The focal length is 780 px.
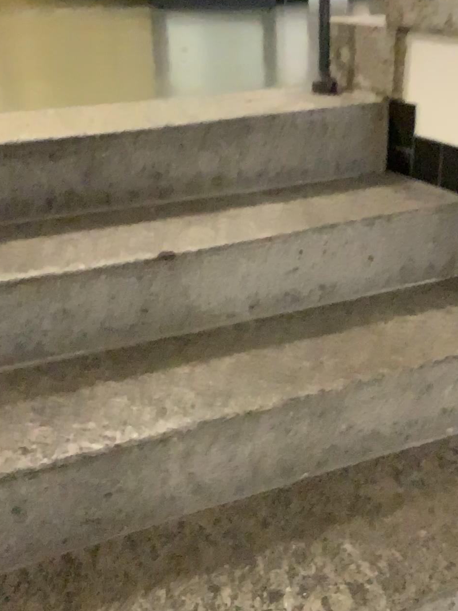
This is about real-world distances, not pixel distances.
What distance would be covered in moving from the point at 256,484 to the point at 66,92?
1.20 meters

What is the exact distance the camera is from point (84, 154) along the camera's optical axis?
1559 millimetres

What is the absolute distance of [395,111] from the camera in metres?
1.76

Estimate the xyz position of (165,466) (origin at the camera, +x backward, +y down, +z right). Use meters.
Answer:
(-1.15, 0.24, -0.09)

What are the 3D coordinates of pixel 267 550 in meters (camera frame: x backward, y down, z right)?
(-1.12, 0.35, 0.06)

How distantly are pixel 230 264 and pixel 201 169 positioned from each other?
316 mm

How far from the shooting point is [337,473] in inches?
50.5

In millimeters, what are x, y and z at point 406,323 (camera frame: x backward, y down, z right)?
(-1428, 33, 327)

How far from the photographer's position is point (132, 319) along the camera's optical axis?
54.0 inches

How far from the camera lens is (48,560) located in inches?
43.8

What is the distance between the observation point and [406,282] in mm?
1574

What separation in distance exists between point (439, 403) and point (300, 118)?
0.73 m

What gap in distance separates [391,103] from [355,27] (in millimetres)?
186

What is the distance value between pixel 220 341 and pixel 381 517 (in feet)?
1.38

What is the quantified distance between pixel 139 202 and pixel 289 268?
1.14ft

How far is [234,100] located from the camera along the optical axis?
1809mm

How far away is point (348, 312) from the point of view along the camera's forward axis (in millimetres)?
1489

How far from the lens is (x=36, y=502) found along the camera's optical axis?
1.09 meters
